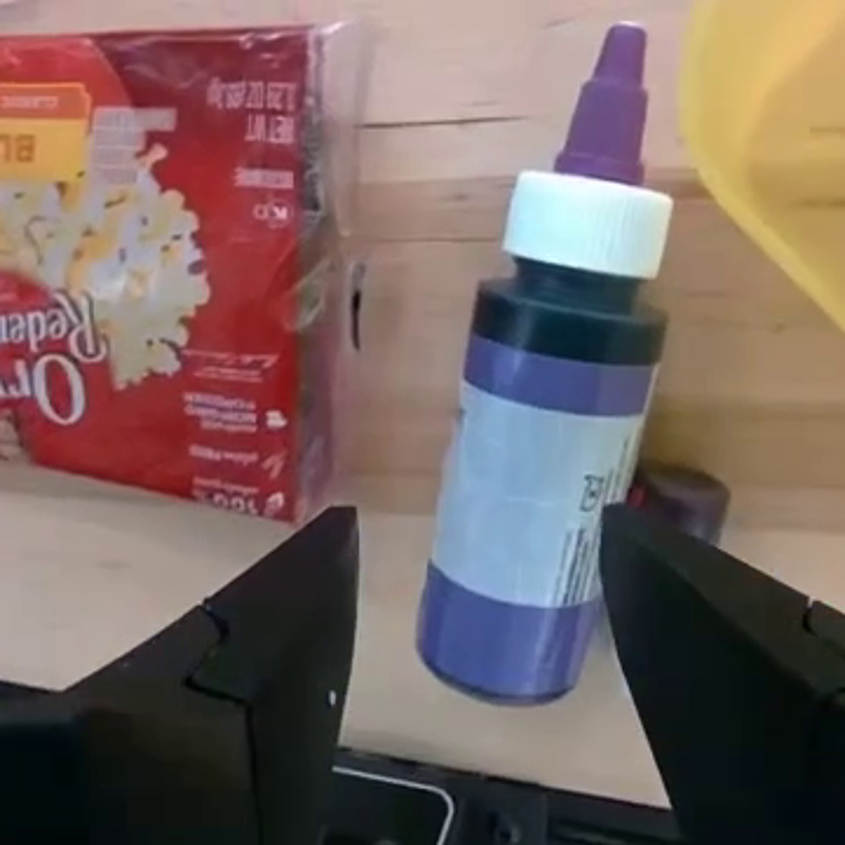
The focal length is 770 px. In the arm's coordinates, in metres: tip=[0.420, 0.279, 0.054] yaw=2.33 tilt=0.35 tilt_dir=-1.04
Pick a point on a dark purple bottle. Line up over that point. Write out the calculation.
Dark purple bottle: at (538, 480)
Going straight down, the gripper lands at: (537, 492)
Error right in the image ≈ 0.000 m
Error up in the image ≈ 0.003 m
Image right, in the arm's axes = (cos(yaw), sin(yaw)) = (cos(2.33), sin(2.33)) = (-0.688, 0.725)
Image up, in the arm's axes = (-sin(yaw), cos(yaw)) = (-0.725, -0.688)
Move = error right × image right + error up × image up = 0.000 × (-0.688, 0.725) + 0.003 × (-0.725, -0.688) = (-0.002, -0.002) m
New position = tip + move = (0.420, 0.279) + (-0.002, -0.002) = (0.418, 0.277) m
Distance to move = √((-0.002)² + (-0.002)²) = 0.003 m
Lined up before the move (within 0.02 m)? 0.003 < 0.02, so yes
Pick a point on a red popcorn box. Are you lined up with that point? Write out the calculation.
Red popcorn box: at (55, 264)
Going straight down, the gripper lands at: (537, 492)
Error right in the image ≈ -0.111 m
Error up in the image ≈ 0.036 m
Image right, in the arm's axes = (cos(yaw), sin(yaw)) = (cos(2.33), sin(2.33)) = (-0.688, 0.725)
Image up, in the arm's axes = (-sin(yaw), cos(yaw)) = (-0.725, -0.688)
Move = error right × image right + error up × image up = -0.111 × (-0.688, 0.725) + 0.036 × (-0.725, -0.688) = (0.050, -0.105) m
New position = tip + move = (0.420, 0.279) + (0.050, -0.105) = (0.470, 0.174) m
Distance to move = √(0.050² + (-0.105)²) = 0.116 m
Lined up (within 0.02 m)? 0.116 ≥ 0.02, so no
